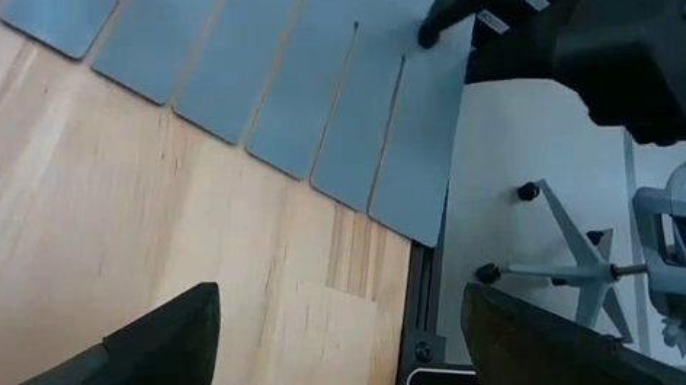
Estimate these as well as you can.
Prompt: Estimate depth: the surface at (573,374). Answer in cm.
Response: 7.1 centimetres

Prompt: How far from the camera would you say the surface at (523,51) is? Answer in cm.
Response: 25.0 centimetres

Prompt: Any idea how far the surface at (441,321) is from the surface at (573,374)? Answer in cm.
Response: 15.9 centimetres

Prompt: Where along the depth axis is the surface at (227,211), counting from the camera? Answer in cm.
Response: 18.0 centimetres

